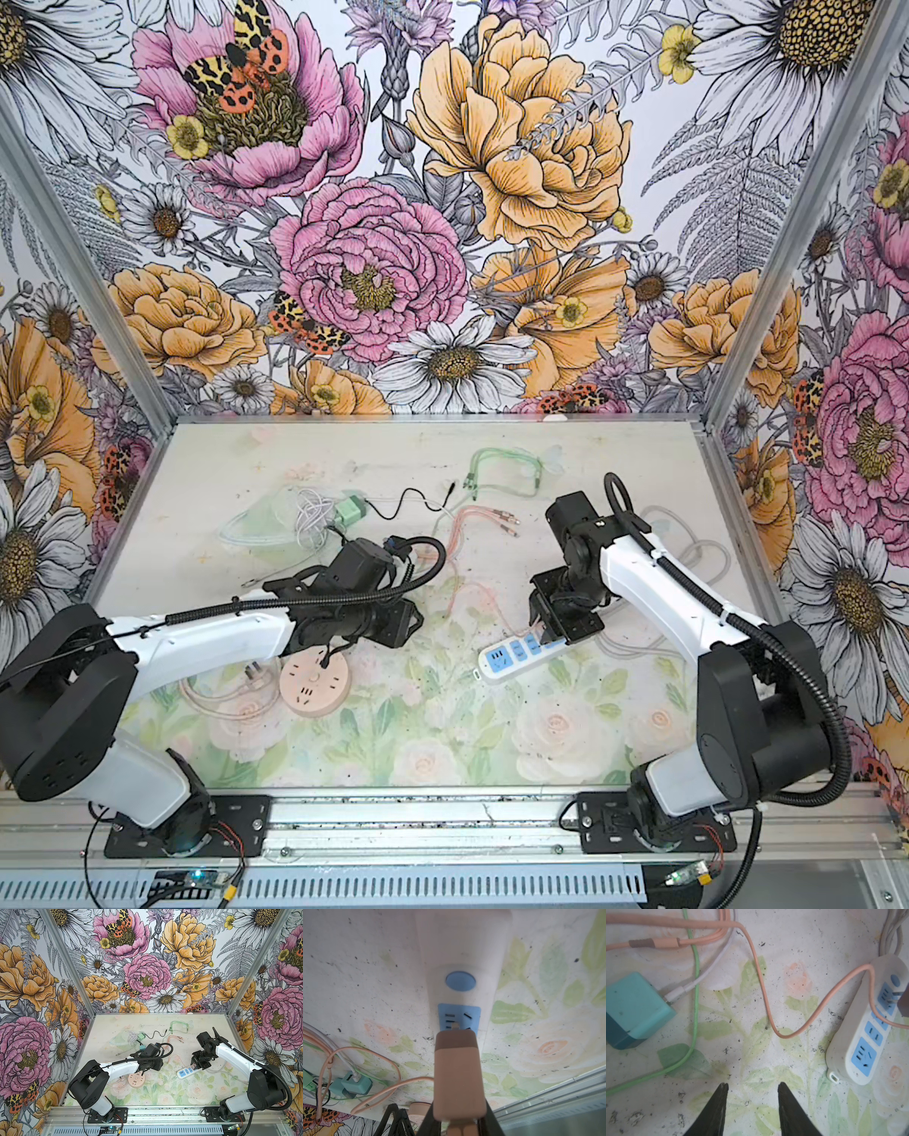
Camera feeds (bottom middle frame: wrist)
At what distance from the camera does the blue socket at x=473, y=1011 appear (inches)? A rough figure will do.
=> The depth is 4 in.
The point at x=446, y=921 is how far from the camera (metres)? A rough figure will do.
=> Somewhere near 0.07 m.
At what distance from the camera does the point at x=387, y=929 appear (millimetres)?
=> 102 mm.
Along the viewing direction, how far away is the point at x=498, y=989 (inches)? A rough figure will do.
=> Approximately 5 in.
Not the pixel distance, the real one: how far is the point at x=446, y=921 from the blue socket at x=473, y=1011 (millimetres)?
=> The distance is about 55 mm.
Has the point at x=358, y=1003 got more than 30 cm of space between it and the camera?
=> no
